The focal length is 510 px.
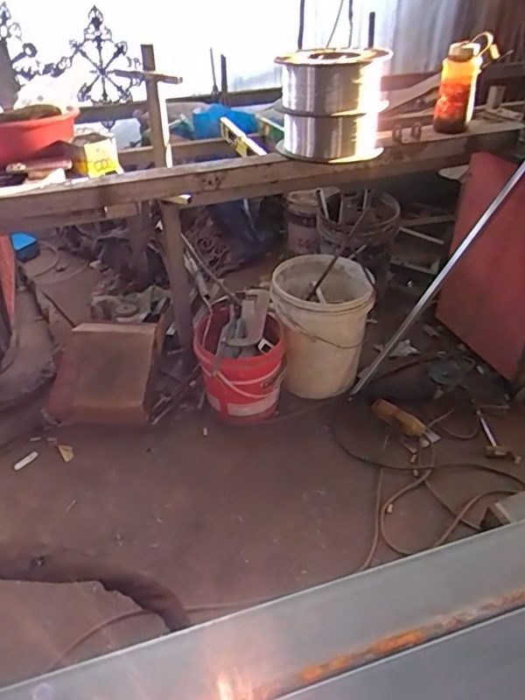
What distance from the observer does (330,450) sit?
1.421 metres

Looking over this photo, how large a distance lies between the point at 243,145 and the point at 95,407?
2.959ft

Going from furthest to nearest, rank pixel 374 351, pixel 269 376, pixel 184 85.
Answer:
pixel 184 85
pixel 374 351
pixel 269 376

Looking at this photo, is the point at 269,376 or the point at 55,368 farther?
the point at 55,368

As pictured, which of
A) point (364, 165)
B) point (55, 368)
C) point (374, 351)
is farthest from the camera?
point (374, 351)

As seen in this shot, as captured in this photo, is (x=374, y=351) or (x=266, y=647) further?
(x=374, y=351)

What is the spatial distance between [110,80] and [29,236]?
808 millimetres

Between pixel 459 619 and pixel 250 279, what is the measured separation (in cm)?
186.3

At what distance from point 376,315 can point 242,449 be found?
0.806 metres

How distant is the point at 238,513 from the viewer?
1274 mm

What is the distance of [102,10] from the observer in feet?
6.905

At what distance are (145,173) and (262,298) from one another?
519 mm

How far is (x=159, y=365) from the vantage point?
171.2cm

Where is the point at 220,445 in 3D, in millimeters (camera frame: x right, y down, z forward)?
(-118, 271, 1447)

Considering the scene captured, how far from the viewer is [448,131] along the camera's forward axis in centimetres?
131.5

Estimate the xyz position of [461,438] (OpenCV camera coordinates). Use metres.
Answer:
(0.557, 0.248, 1.431)

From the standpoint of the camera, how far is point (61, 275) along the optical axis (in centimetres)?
229.0

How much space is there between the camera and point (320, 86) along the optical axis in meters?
1.107

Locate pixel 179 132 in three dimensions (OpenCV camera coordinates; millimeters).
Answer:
(-329, -866, 2038)

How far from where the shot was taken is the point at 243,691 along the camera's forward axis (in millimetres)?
250

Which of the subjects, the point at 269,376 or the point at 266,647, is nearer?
the point at 266,647

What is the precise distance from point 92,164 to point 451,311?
3.950ft

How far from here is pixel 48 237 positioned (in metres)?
2.344
